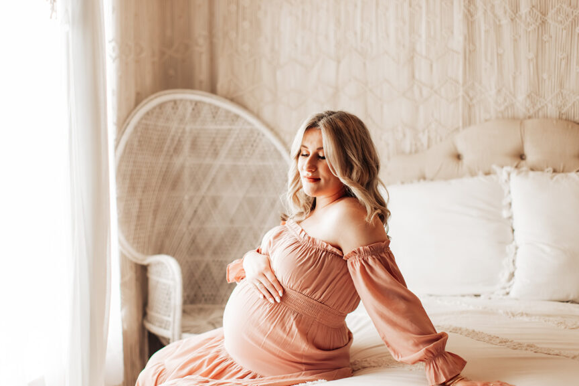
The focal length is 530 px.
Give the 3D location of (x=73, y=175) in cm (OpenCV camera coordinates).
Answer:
(-47, -4, 114)

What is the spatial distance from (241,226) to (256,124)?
52 cm

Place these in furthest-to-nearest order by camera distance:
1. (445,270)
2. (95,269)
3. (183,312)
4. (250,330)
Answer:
(183,312), (445,270), (250,330), (95,269)

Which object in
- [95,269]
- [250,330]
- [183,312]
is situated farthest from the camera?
[183,312]

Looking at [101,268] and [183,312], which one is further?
[183,312]

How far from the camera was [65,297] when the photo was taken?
1.70m

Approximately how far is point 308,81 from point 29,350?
1715 millimetres

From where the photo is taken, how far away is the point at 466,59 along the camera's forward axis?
245 cm

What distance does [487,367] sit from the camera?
1345mm

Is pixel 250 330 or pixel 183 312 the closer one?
pixel 250 330

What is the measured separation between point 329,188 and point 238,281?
0.42 metres

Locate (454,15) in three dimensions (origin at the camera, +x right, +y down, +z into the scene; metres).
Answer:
(0.74, -0.80, 2.46)

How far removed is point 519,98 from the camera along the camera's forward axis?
2417 mm

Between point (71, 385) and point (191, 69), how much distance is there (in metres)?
1.93

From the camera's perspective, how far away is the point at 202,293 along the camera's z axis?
2.69 meters

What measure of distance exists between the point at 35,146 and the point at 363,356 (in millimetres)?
1157

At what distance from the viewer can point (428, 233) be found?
2.19 m

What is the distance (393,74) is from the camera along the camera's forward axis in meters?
2.54

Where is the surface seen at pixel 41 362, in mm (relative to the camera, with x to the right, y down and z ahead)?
(-764, 522, 1608)

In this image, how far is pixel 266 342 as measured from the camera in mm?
1337

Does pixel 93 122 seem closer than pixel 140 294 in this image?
Yes

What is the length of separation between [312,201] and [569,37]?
1.54m

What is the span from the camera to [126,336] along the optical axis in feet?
7.63
